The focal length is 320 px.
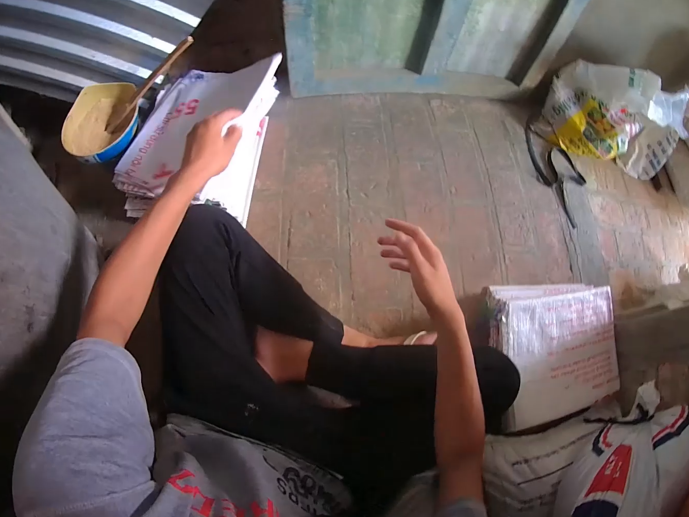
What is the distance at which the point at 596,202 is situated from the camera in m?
0.764

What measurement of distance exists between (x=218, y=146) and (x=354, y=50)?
0.480 meters

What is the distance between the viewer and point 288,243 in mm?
678

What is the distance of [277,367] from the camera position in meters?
0.489

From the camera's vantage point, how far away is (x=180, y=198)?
0.371m

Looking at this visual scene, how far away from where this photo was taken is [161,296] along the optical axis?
0.437 m

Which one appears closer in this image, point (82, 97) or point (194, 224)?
point (194, 224)

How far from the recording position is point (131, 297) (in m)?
0.303

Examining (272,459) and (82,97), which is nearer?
(272,459)

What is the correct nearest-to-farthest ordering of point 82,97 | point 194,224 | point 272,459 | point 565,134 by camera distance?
point 272,459
point 194,224
point 82,97
point 565,134

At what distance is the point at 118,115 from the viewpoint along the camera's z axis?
0.558 meters

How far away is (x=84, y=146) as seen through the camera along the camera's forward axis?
52.4cm

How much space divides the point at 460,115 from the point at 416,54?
23.3 centimetres

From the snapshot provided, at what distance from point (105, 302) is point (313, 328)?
1.135ft

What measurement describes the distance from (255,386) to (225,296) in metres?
0.148

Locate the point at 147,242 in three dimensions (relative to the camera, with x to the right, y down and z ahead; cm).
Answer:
(-23.7, -2.0, 32.9)

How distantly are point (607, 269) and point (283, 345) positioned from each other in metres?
0.922

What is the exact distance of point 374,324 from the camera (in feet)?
2.134

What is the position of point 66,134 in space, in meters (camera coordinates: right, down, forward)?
(-0.672, -0.309, 0.502)

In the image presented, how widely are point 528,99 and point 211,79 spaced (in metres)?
0.963

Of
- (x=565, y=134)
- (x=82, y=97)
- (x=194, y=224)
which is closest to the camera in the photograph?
(x=194, y=224)

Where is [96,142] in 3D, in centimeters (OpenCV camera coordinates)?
(-58.7, -28.2, 54.6)
